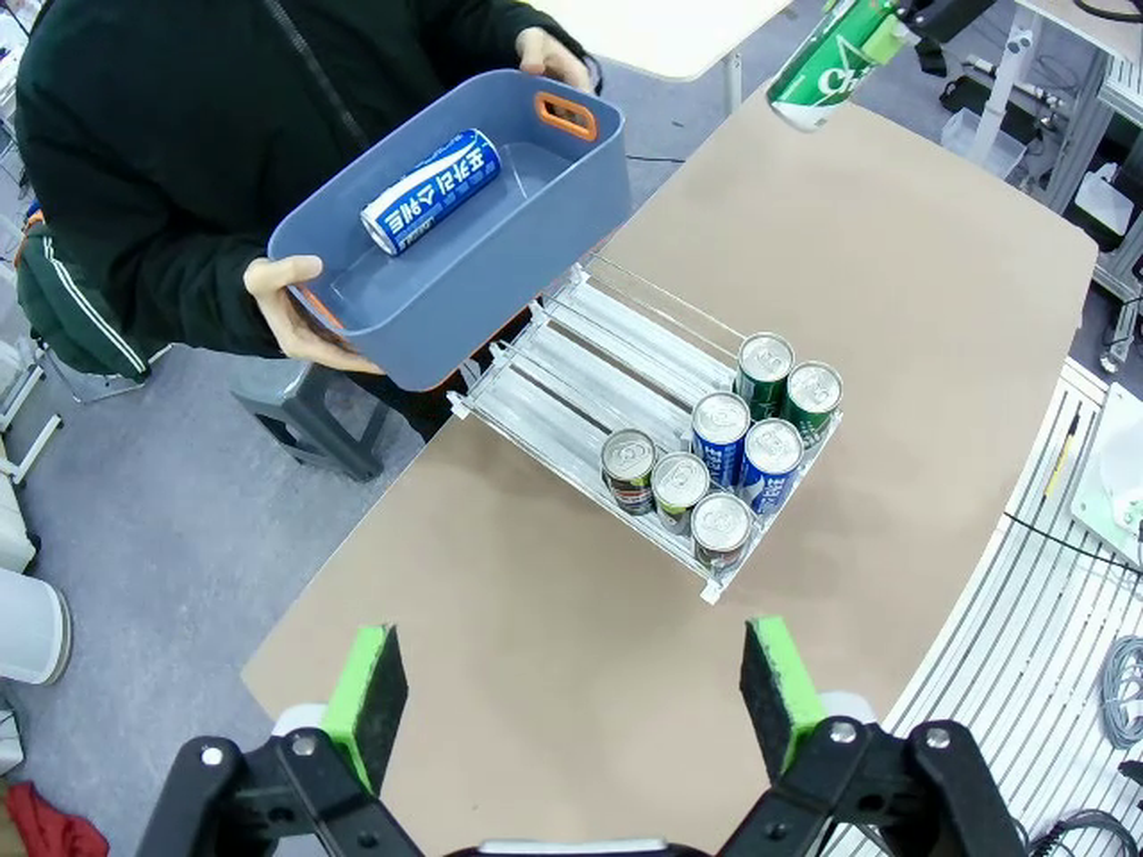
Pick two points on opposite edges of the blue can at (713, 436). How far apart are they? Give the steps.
True span ≈ 4.5 cm
Endpoints: (692, 432), (743, 443)
Span in the image = √((743 - 692)² + (443 - 432)²) = 52 px
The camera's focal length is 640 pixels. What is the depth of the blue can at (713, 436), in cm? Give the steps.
Depth = focal length · true span / span in the image = 640 · 4.5 / 52 = 55.4 cm
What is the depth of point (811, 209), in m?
0.791
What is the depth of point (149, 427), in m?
1.991
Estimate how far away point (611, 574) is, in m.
0.660
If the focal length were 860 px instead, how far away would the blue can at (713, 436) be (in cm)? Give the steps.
Depth = focal length · true span / span in the image = 860 · 4.5 / 52 = 74.4 cm
